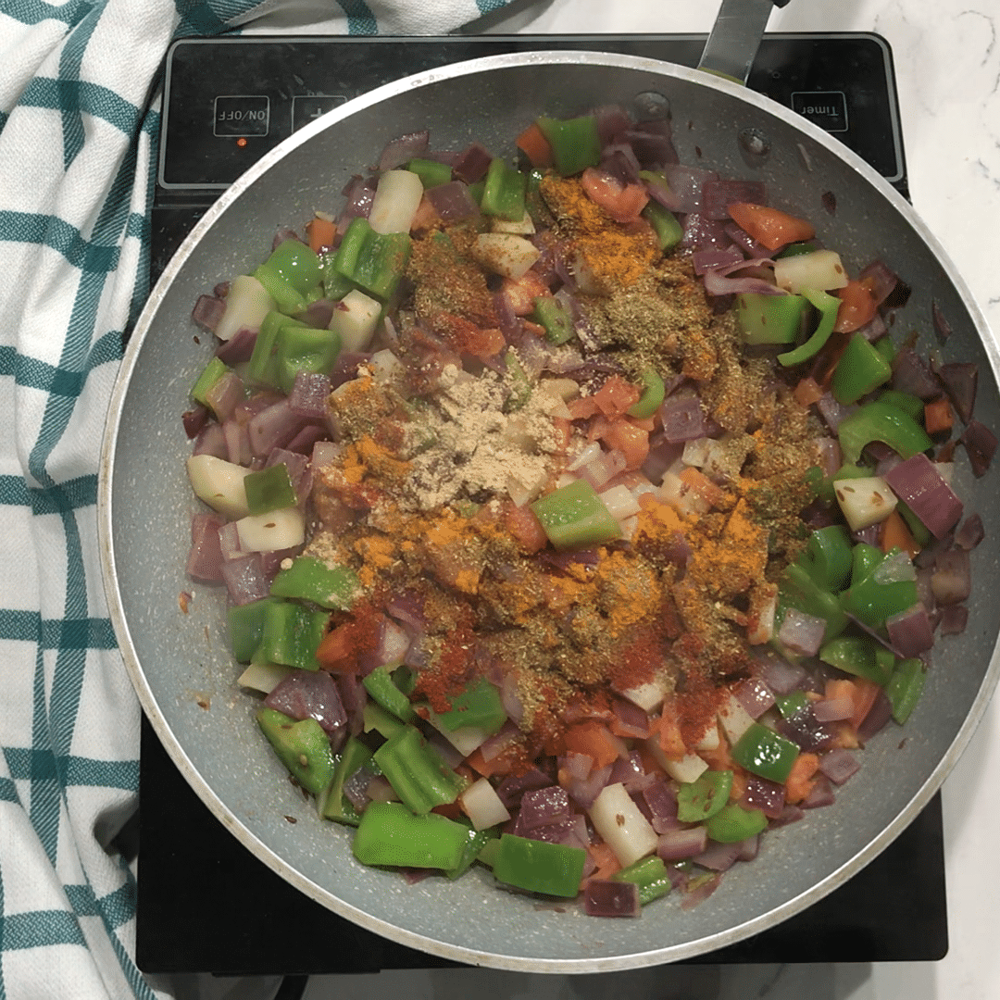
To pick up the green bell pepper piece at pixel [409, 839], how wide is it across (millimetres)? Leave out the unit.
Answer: 18
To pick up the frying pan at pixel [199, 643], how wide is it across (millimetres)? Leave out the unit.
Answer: 294
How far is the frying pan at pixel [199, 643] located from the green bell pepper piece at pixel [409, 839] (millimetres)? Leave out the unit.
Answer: 96
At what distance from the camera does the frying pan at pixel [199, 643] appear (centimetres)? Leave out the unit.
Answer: 51.1
